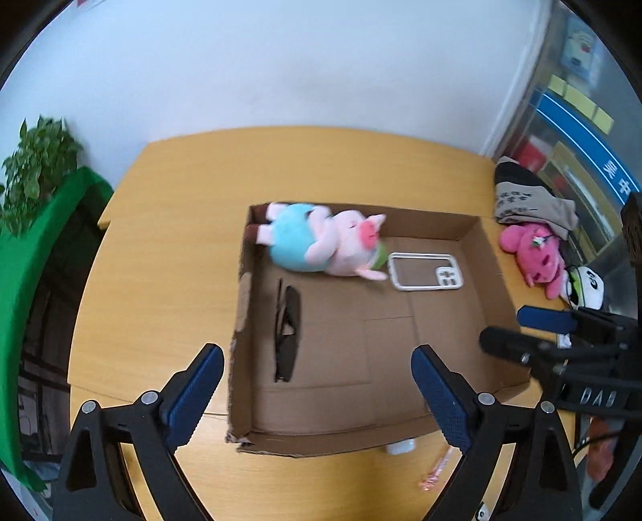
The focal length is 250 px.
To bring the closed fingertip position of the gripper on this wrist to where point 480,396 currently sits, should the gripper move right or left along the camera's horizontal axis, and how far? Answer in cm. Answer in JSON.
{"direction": "right", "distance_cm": 5.8}

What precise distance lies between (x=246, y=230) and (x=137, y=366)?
28.0 cm

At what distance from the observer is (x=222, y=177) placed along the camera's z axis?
528 mm

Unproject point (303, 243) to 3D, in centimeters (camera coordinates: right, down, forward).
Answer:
(-2.0, -4.2, 32.9)

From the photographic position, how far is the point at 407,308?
387 mm

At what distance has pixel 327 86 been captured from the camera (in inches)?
22.54

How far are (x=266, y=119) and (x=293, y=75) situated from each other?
173mm

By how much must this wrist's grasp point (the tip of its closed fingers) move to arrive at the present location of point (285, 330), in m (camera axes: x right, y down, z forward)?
(-0.047, 0.045, 0.215)

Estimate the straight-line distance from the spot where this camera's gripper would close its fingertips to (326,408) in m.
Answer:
0.221

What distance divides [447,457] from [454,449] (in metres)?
0.016

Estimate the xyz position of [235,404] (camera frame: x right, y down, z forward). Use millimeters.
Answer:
(-92, 143, 235)

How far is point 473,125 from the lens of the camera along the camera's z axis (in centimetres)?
66.4

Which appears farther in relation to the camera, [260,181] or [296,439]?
[260,181]

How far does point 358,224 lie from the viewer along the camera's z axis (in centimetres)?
33.7

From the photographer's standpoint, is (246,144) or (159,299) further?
(246,144)

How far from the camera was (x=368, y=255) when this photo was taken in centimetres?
34.4

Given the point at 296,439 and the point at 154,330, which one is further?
the point at 154,330

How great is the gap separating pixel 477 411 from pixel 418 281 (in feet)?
1.240

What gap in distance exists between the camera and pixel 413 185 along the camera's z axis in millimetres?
577

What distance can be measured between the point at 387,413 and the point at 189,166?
2.314 ft

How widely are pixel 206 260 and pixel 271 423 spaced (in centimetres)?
28.7

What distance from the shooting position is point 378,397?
310 mm

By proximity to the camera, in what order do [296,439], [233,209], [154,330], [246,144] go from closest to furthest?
[296,439] < [154,330] < [233,209] < [246,144]

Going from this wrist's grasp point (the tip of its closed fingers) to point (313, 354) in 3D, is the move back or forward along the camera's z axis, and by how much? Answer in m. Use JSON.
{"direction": "forward", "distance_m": 0.205}

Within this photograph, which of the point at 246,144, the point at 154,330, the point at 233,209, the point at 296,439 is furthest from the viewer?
the point at 246,144

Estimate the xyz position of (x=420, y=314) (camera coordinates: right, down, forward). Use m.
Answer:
(0.171, 0.066, 0.383)

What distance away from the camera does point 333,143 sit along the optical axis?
64.7 cm
